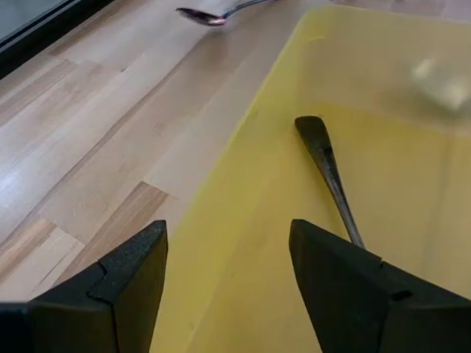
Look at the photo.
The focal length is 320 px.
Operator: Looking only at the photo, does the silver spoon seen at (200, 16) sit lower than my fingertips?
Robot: No.
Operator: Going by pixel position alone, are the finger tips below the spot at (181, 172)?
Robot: Yes.
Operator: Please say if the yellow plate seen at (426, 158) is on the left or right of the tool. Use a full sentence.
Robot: Horizontally, the yellow plate seen at (426, 158) is offset from the gripper to the right.
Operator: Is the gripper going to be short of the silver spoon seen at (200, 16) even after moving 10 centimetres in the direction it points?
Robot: Yes.
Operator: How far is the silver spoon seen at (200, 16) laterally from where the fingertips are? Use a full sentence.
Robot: Lining my fingers up with the silver spoon seen at (200, 16) takes a sideways move of 1.1 centimetres left.
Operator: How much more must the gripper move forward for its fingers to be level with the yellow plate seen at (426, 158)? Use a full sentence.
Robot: Projected onto the approach axis, the distance from the fingertips to the yellow plate seen at (426, 158) comes to 10.0 centimetres.
